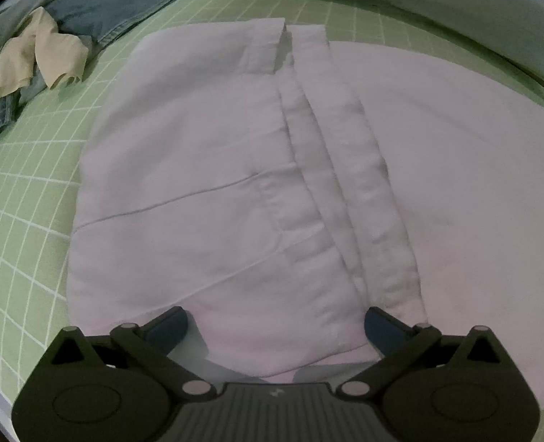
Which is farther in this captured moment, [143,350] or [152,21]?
[152,21]

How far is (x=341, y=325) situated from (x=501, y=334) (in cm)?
12.5

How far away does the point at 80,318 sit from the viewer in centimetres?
12.3

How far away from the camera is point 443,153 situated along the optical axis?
6.81 inches

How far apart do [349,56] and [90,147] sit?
0.24 m

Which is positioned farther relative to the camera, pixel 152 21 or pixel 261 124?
pixel 152 21

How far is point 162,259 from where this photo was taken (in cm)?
13.8

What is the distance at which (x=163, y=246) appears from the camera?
141 mm

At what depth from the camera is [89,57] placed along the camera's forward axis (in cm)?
26.3

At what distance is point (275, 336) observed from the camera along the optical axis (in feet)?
0.41

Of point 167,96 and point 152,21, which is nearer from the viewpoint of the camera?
point 167,96

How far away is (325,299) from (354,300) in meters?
0.01

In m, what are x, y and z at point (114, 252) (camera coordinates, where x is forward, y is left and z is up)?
(0.137, 0.091, -0.017)

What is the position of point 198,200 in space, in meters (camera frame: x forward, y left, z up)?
(0.150, 0.042, 0.012)

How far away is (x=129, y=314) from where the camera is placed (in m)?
0.13

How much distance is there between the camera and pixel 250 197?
15.0 cm

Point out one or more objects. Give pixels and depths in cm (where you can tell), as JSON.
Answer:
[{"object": "pale white garment", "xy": [211, 171], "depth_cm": 15.7}, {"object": "beige cloth", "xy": [41, 59]}, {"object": "green grid mat", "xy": [28, 185]}]

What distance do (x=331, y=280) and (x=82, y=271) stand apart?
145 millimetres
